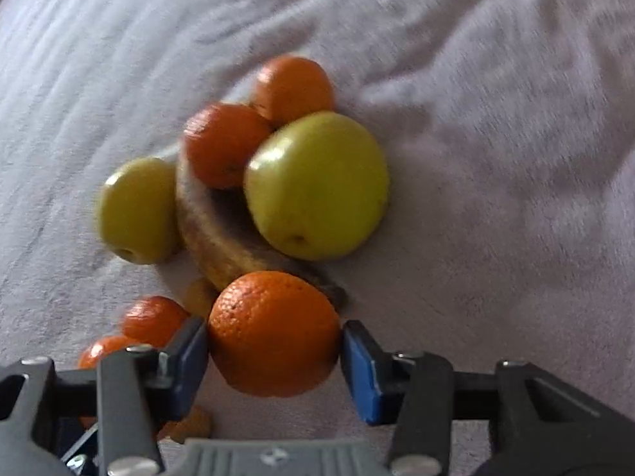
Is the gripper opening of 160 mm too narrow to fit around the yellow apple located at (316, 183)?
no
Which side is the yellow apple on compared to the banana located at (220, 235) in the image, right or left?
right
